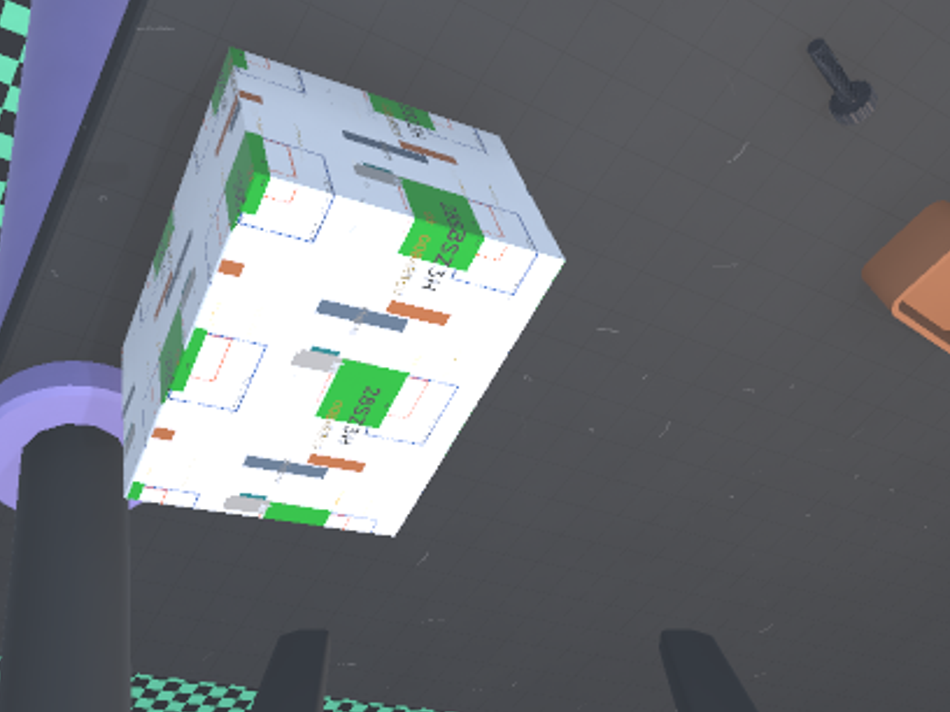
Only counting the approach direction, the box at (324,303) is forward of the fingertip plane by 0.228 metres.
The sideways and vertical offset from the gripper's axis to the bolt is 0.172 metres right and 0.022 metres up.
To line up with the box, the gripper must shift left.
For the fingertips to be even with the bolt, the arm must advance 0.347 metres.
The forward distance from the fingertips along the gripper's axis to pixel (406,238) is 0.227 metres.
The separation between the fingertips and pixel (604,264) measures 0.379 metres.
